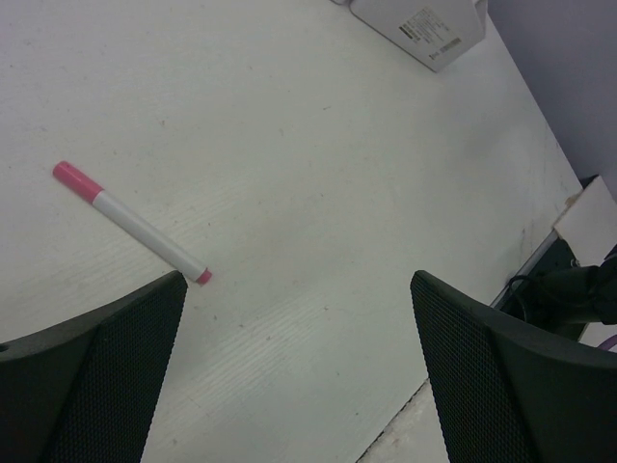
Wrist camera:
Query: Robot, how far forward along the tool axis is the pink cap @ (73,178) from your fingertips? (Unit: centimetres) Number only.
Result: 10.8
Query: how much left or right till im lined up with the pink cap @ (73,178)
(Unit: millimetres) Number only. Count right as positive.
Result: -147
